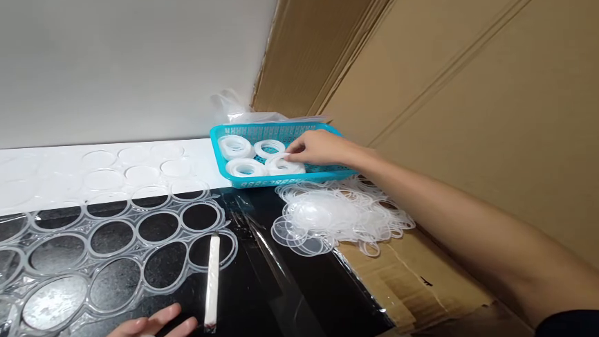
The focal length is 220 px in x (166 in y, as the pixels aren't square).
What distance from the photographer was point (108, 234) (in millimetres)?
234

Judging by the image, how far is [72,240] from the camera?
0.694 feet

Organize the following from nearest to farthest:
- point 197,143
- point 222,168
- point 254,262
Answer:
1. point 254,262
2. point 222,168
3. point 197,143

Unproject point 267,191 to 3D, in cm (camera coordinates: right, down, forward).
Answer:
(-5.9, 5.7, 40.0)

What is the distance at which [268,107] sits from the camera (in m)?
0.491

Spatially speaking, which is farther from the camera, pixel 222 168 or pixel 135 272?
pixel 222 168

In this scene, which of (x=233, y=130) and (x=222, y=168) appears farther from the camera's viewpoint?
(x=233, y=130)

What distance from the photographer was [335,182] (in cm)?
46.5

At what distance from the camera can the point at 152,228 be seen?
0.264 meters

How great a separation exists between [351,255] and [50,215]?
444 millimetres

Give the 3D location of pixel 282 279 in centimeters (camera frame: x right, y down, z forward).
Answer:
(-2.2, 19.3, 28.2)

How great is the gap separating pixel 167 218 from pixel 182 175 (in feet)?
0.385

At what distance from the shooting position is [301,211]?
36.5cm

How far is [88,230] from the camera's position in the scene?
0.742 ft

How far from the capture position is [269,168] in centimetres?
40.8

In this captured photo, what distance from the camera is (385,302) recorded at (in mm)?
307

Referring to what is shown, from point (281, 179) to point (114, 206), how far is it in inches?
11.11

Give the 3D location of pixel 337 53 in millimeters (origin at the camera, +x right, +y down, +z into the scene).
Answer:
(64, -281, 445)

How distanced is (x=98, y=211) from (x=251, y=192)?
0.250 m

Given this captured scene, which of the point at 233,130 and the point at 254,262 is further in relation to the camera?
the point at 233,130

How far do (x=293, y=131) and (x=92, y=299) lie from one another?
50.7 centimetres

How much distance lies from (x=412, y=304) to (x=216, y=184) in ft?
1.148

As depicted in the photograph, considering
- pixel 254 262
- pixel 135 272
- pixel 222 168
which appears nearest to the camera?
pixel 135 272
